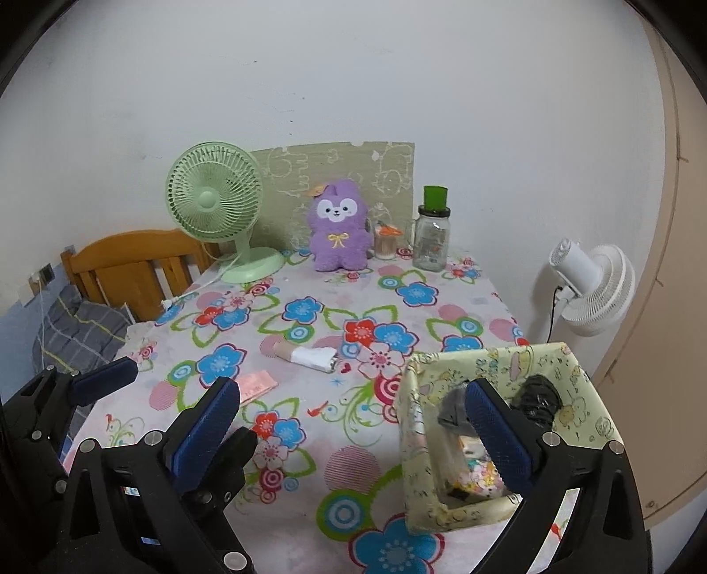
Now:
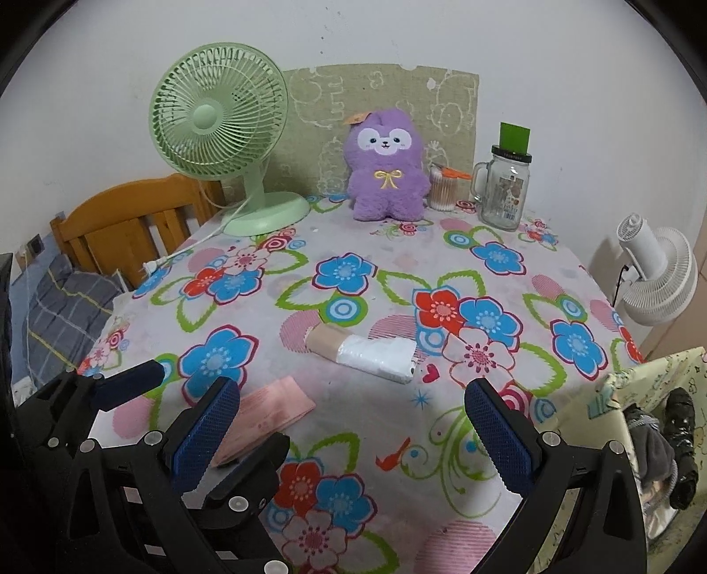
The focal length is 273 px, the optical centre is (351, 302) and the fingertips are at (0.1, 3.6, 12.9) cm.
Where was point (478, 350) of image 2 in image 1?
[380, 355]
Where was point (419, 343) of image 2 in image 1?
[341, 351]
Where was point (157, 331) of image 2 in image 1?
[178, 347]
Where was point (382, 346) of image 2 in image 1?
[315, 352]
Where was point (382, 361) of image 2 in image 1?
[314, 360]
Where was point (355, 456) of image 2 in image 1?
[297, 409]
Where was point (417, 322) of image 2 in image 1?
[343, 339]
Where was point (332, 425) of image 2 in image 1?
[285, 394]
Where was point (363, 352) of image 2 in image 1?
[304, 355]
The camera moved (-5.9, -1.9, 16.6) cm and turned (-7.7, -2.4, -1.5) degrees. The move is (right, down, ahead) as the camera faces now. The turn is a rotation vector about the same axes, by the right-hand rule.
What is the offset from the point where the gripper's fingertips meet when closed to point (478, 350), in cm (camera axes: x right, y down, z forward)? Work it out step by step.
Match in image 1: (380, 355)
Lens distortion: too large to triangulate
Depth by eye ~ 22.9 cm
Right of the camera ~ 11.7 cm
Down from the camera ~ 4.4 cm
Offset = (right, down, depth) - fingertips = (11.7, 4.4, 22.9) - (0.1, 3.6, 12.9) = (11.6, 0.8, 10.0) cm
Would the fingertips close on that exact spot? no
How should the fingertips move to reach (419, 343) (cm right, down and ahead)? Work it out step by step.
Match in image 1: (341, 351)
Lens distortion: small
Without the rotation = (341, 351) rotated by (7.7, 2.4, 1.5) degrees = (352, 314)
Shift in x = 352 - 419 = -67 px
Pixels from centre = 352 - 351 = 1 px
Depth = (focal length * move right - pixels from centre * move ahead) / shift = (273 * (-5.9) - 1 * 16.6) / (-67) = (-1610.7 - 16.6) / (-67) = -1627.3 / (-67) = 24.3 cm
Right of the camera ~ 6.2 cm
Down from the camera ~ 3.7 cm
Offset = (right, down, depth) - fingertips = (6.2, 3.7, 24.3) - (0.1, 3.6, 12.9) = (6.1, 0.1, 11.4) cm
Would the fingertips close on that exact spot? no
